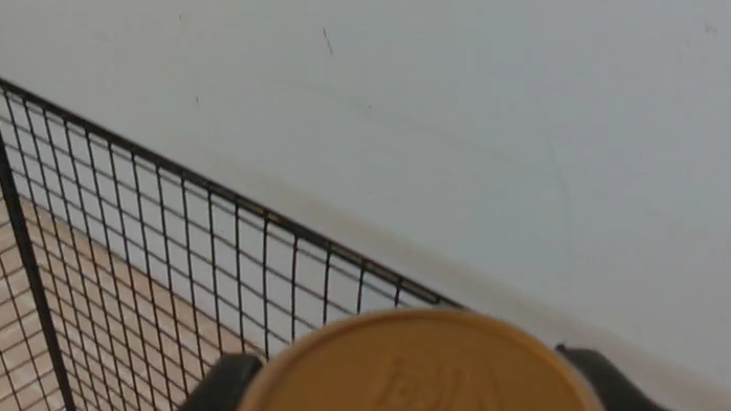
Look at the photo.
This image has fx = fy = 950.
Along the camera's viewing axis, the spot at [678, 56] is 32.8 cm out.
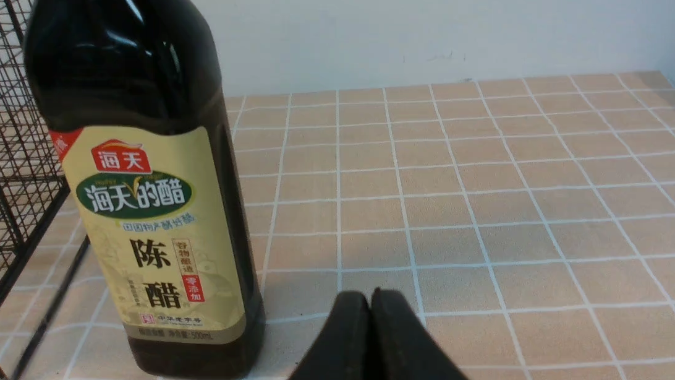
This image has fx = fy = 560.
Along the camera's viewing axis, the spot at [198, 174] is 22.1 cm out.
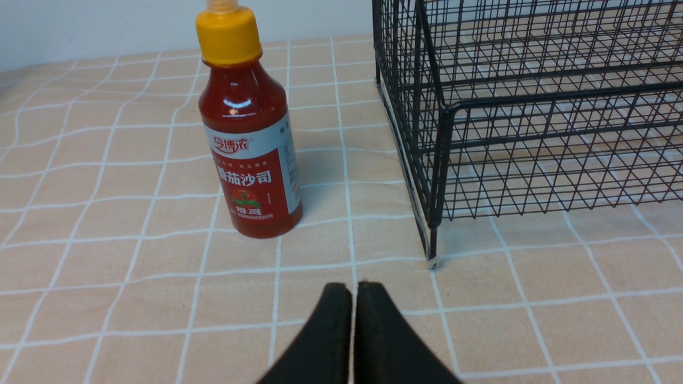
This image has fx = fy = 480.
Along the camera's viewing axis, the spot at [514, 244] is 30.8 cm out.
